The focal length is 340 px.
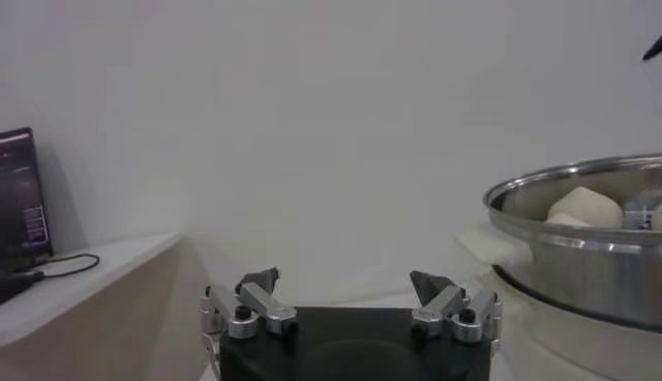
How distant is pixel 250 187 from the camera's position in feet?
2.17

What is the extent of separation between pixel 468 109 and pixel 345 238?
322 mm

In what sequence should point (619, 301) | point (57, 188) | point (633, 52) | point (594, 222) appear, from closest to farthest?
point (619, 301), point (594, 222), point (633, 52), point (57, 188)

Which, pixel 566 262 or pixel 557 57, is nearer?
pixel 566 262

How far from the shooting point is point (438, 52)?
595 millimetres

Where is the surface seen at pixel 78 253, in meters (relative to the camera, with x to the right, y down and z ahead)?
(-0.502, 0.113, 0.671)

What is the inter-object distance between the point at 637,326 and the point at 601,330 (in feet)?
0.08

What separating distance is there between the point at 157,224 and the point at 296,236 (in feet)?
0.94

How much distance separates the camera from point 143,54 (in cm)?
64.7

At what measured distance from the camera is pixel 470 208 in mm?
626

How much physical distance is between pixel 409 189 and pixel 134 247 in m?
0.51

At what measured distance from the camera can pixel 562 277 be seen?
0.28 meters

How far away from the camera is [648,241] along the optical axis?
0.761ft

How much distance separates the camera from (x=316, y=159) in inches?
25.22

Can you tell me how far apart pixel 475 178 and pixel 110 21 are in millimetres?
747

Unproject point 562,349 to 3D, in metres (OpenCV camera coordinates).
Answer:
(0.200, 0.133, 0.293)

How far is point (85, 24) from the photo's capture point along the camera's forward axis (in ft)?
2.13

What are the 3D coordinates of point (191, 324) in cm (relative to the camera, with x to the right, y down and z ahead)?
(-29.5, 27.1, 71.8)

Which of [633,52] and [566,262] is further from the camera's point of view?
[633,52]

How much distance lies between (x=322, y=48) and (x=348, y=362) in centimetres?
58.4

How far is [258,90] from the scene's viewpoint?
0.63 meters

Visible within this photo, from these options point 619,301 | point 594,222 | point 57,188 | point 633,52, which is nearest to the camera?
point 619,301
